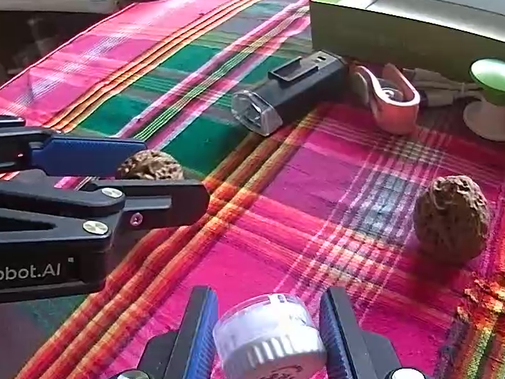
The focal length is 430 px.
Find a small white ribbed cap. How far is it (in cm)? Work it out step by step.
Pixel: (269, 341)
Edges: (222, 367), (313, 324)
Size in the image = √((313 - 222)² + (367 - 324)²) = 101 px
Actual size ≈ 2.5 cm
Distance = focal length × actual size / size in the image = 430 × 2.5 / 101 = 10.6 cm
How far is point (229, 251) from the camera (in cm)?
16.6
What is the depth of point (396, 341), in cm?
12.9
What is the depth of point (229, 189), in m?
0.192
